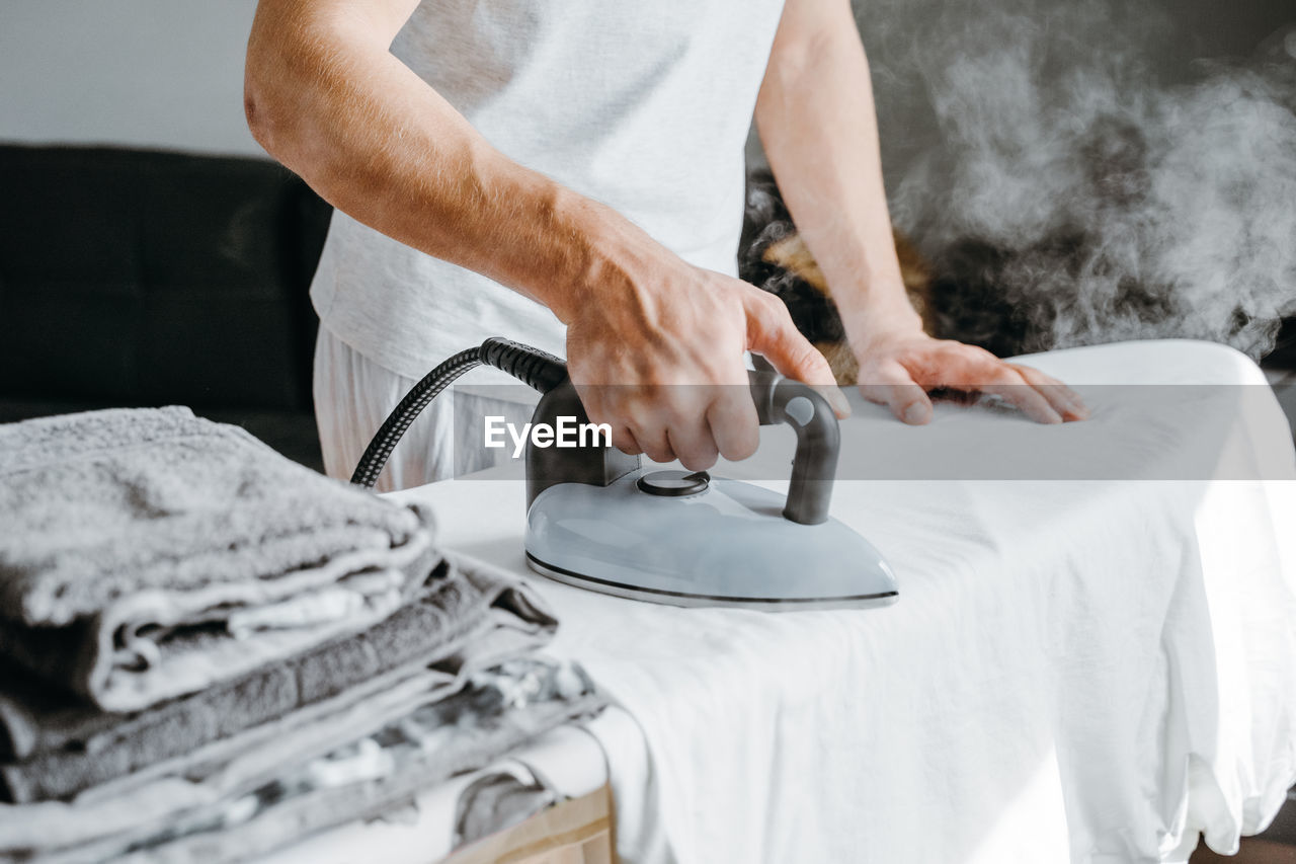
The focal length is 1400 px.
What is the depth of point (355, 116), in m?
0.945
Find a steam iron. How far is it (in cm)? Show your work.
Position in the image: (670, 506)
Edges: (387, 420), (892, 576)
Apparent span = sqrt((892 - 387)^2 + (576 - 420)^2) = 529 px
True span: about 34.0 cm
Distance = focal length * true span / apparent span = 1400 * 34.0 / 529 = 90.0 cm
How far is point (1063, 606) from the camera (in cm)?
101.4
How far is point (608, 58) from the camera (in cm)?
126.5
